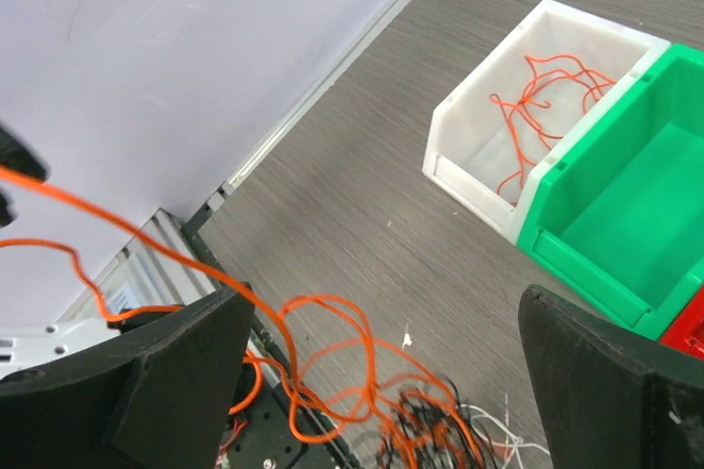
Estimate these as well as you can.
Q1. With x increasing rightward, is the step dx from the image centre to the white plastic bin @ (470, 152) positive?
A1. yes

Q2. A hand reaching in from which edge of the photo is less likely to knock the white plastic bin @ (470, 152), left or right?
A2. left

